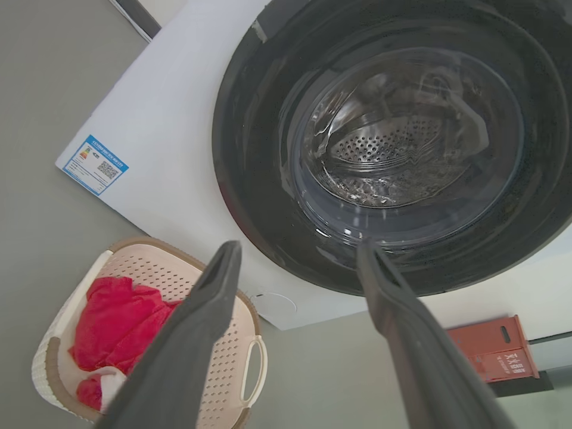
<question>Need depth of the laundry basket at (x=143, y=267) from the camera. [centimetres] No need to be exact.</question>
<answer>49</answer>
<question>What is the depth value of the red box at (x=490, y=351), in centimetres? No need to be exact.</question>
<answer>178</answer>
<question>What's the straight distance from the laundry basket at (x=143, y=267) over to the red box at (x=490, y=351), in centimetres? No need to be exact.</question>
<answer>219</answer>
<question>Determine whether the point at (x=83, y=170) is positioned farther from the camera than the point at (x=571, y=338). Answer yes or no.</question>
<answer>no</answer>
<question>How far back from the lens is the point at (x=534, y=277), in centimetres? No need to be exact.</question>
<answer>155</answer>
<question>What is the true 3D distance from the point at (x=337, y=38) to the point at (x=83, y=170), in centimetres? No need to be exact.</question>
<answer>45</answer>
